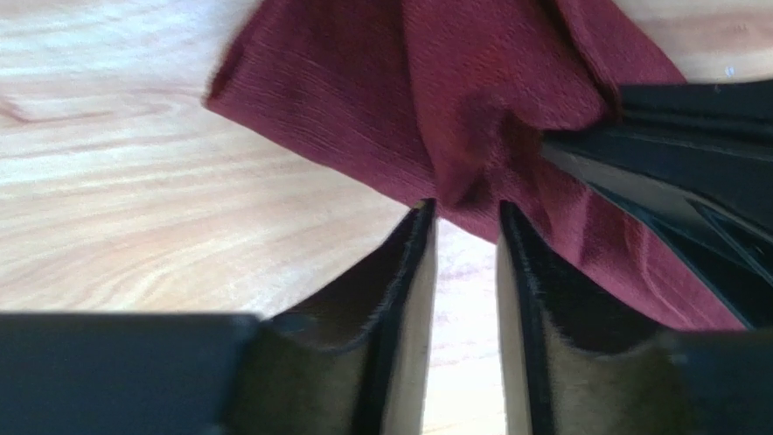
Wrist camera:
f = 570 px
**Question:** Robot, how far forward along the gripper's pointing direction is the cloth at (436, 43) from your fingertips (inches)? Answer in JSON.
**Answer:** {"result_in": 0.6}

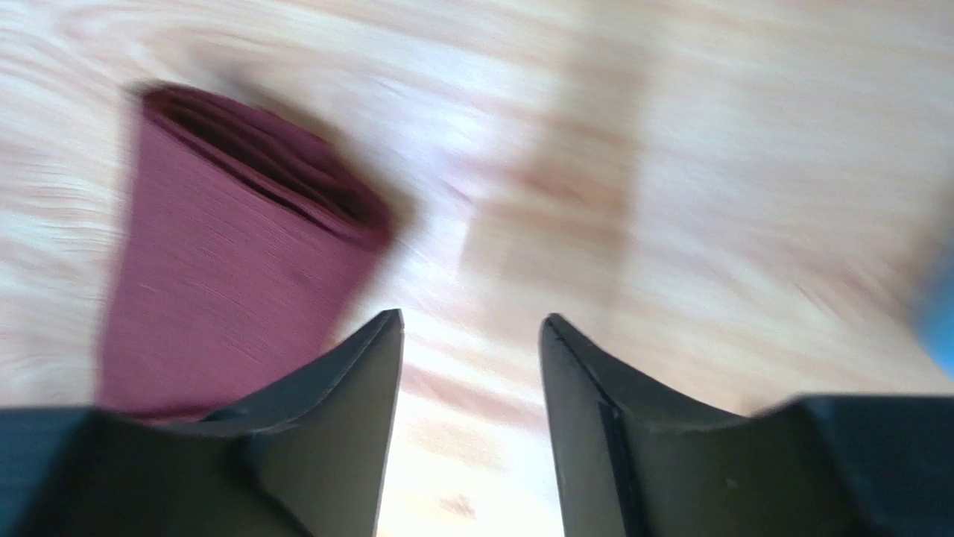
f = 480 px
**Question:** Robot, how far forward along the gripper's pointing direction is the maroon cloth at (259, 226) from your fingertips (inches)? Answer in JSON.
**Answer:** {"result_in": 1.1}

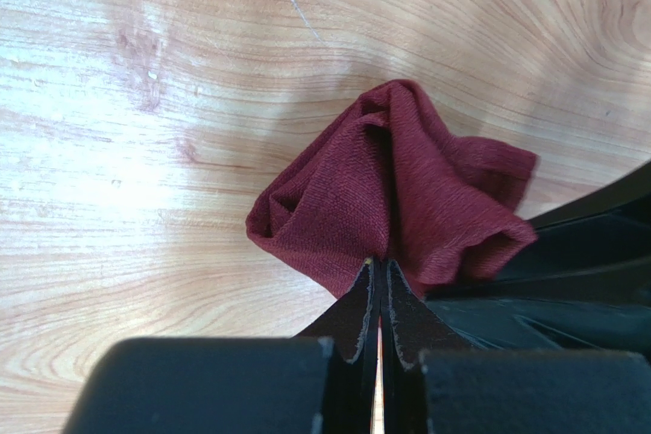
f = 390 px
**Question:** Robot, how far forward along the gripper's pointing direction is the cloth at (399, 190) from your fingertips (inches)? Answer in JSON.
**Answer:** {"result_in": 0.6}

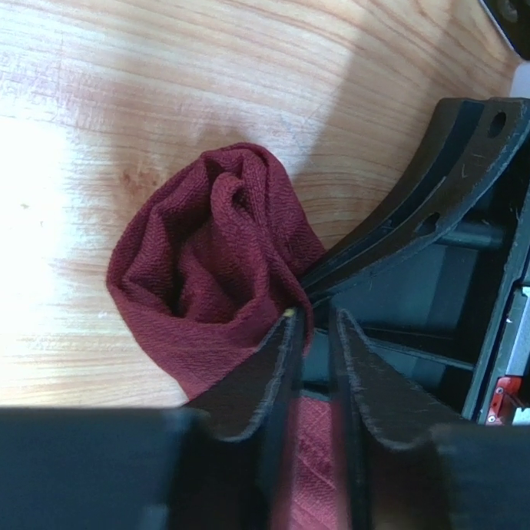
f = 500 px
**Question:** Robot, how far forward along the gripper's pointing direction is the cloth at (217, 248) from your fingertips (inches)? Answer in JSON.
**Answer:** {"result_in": 0.7}

